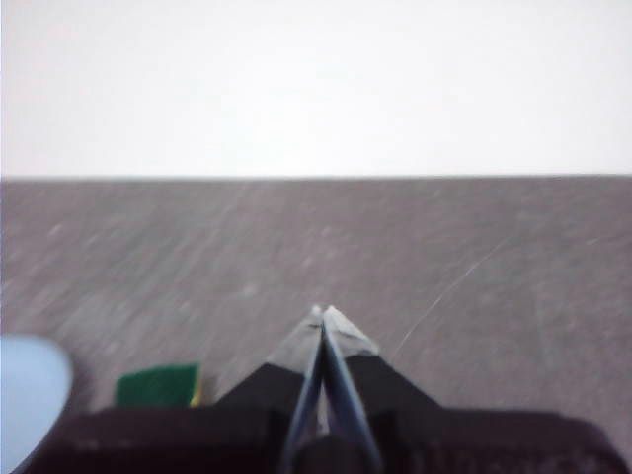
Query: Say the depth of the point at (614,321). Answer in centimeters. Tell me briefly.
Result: Approximately 46.3cm.
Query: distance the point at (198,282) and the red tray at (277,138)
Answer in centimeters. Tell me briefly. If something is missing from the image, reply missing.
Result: missing
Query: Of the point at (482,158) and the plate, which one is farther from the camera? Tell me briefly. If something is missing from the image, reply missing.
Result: Farther: the point at (482,158)
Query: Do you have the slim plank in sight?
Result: No
